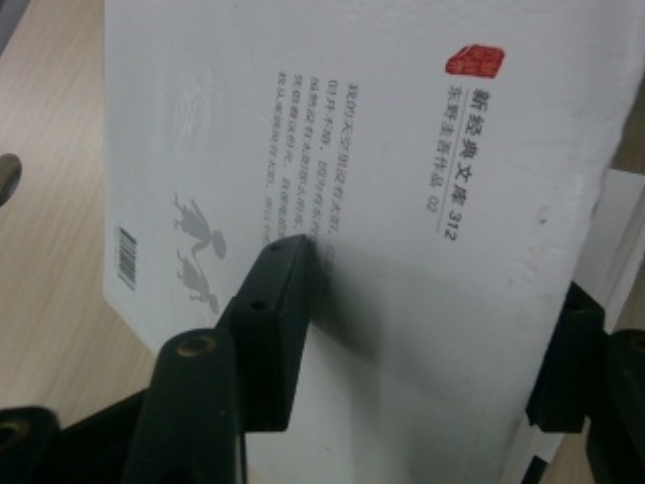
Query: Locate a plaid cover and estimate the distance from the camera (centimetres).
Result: I can't tell, because I don't see any plaid cover.
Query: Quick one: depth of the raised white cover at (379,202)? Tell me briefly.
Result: Roughly 8.7 centimeters from the viewpoint.
